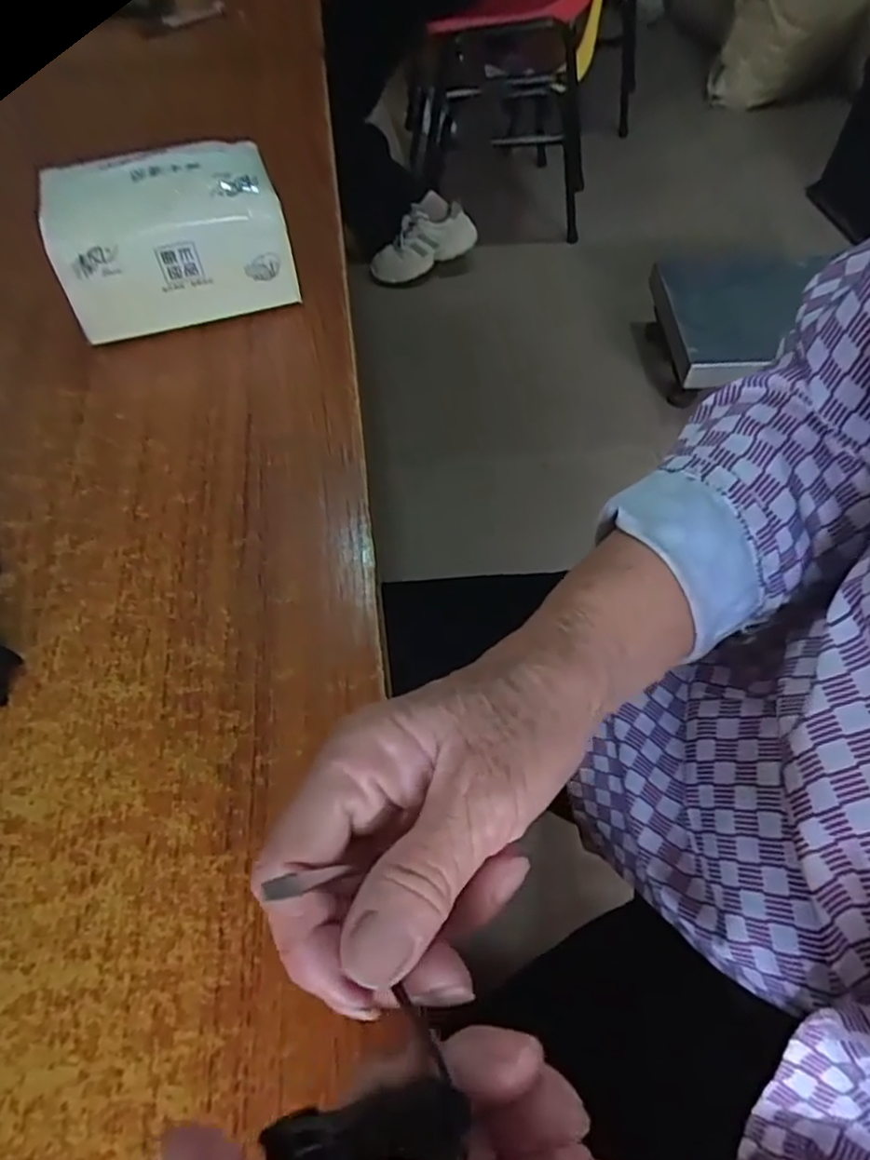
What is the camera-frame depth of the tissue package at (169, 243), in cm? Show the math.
Opposite edges: (49, 261), (283, 213)
Real span across the line of sight: about 14.7 cm
Span in pixels = sqrt((283 - 49)^2 + (261 - 213)^2) = 239 px
Focal length: about 670 px
Depth = focal length * real span / span in pixels = 670 * 14.7 / 239 = 41.2 cm
